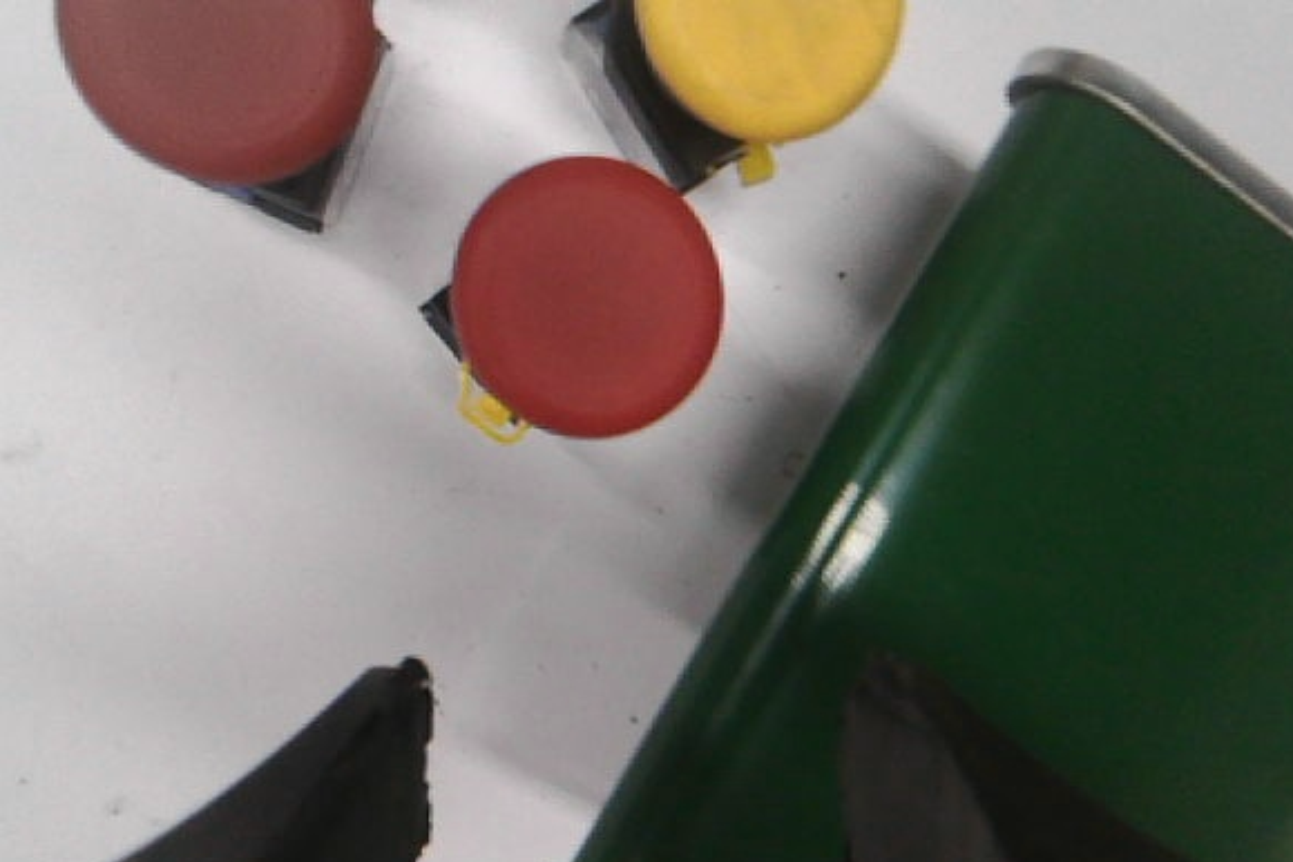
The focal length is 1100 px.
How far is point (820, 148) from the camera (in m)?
0.230
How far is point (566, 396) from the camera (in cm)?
15.4
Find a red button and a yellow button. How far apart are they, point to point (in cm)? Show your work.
Red button: pixel (235, 90), depth ≈ 14.2 cm
Yellow button: pixel (771, 72), depth ≈ 15.5 cm
Offset in the image plane ≈ 7.1 cm
Depth offset = 15.5 − 14.2 = 1.3 cm
Distance = √(offset in the image plane² + depth offset²) = √(7.1² + 1.3²) = 7.2 cm
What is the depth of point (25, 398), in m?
0.213
